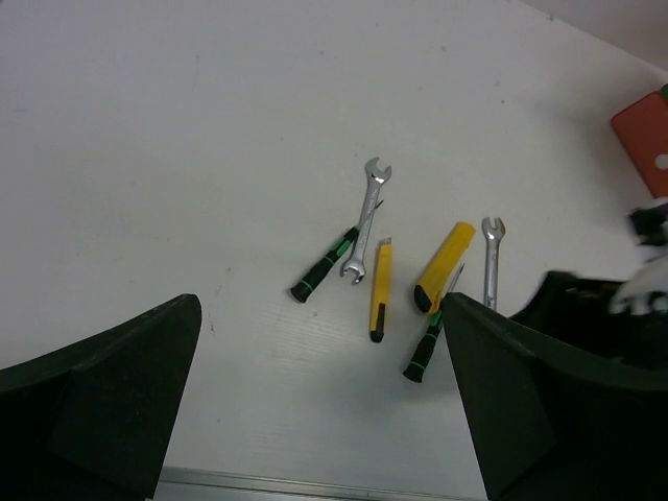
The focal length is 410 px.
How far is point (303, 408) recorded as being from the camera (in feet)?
1.195

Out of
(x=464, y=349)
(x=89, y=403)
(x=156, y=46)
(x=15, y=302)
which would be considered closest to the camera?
(x=89, y=403)

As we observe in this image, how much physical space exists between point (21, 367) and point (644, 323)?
305 millimetres

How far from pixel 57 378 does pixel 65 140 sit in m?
0.361

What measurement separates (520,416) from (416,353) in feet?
1.055

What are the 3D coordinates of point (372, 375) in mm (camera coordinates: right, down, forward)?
(34, 114, 391)

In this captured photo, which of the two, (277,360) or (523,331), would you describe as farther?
(277,360)

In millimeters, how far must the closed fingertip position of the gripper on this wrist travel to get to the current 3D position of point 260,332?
234

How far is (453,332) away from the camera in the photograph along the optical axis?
0.458ft

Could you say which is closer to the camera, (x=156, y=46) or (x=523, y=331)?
(x=523, y=331)

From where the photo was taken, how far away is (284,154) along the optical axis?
1.378ft

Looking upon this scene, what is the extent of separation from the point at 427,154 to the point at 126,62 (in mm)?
330

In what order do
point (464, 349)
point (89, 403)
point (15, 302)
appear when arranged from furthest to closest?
point (15, 302) > point (464, 349) > point (89, 403)

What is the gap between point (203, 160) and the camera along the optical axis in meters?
0.391

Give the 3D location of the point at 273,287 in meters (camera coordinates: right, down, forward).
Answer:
(-0.059, 0.029, 0.383)

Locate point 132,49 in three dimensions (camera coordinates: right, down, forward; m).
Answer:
(-0.201, -0.203, 0.397)

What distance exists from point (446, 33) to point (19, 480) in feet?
2.007

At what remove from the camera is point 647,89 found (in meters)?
0.657

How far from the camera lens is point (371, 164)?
450 mm

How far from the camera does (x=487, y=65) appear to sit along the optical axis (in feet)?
1.808

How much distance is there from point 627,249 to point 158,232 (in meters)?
0.583

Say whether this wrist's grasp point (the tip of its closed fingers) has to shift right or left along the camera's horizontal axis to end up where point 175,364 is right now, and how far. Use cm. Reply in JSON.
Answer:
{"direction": "left", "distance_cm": 4.5}

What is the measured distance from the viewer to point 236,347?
1.179 ft

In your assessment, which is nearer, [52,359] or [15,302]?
[52,359]

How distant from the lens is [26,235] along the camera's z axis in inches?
12.98

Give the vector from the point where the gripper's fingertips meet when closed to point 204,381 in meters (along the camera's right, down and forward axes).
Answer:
(-0.107, 0.090, 0.195)

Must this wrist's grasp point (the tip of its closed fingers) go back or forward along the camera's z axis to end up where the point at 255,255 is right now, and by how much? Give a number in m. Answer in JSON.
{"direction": "forward", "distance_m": 0.235}
